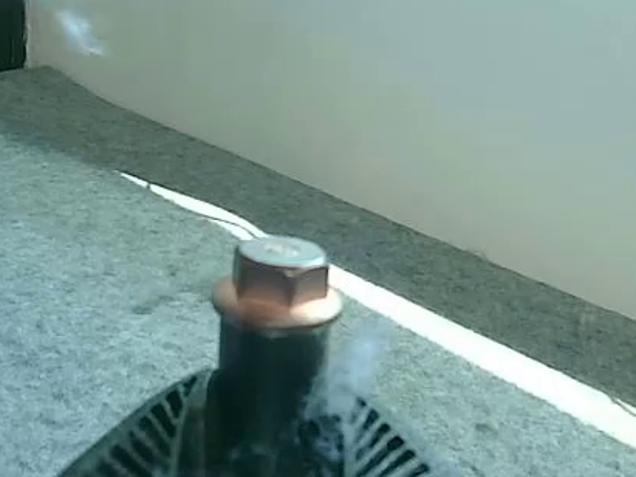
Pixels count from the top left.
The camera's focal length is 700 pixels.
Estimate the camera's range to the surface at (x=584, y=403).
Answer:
373 millimetres
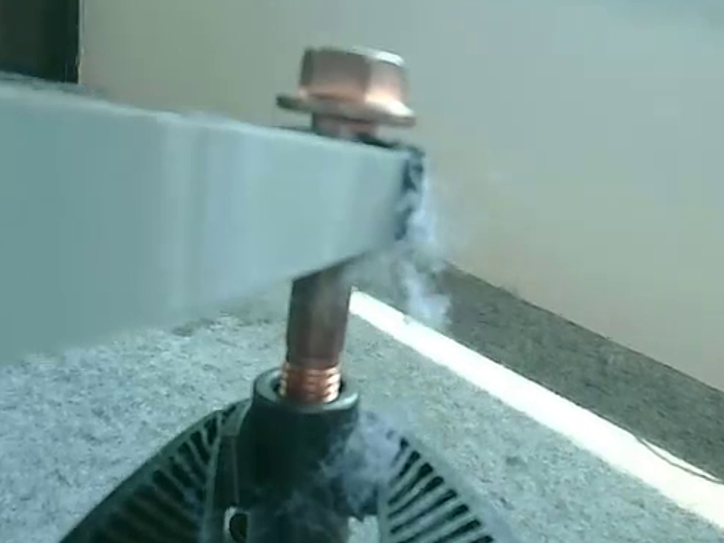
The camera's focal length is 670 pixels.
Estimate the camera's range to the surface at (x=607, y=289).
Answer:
469 millimetres
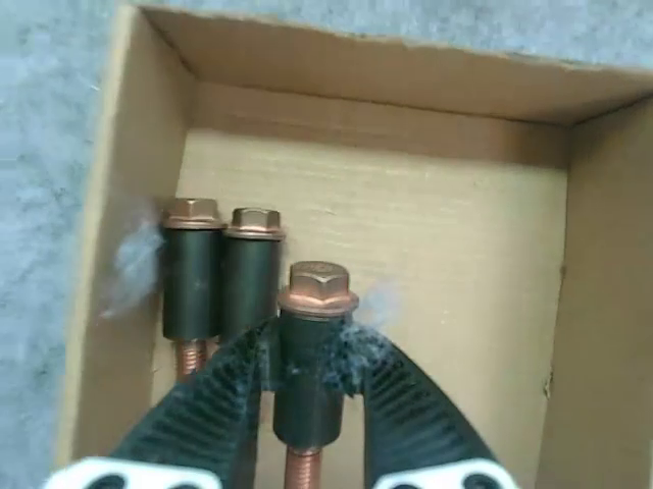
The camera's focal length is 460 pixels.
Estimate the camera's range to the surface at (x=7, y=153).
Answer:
161 millimetres
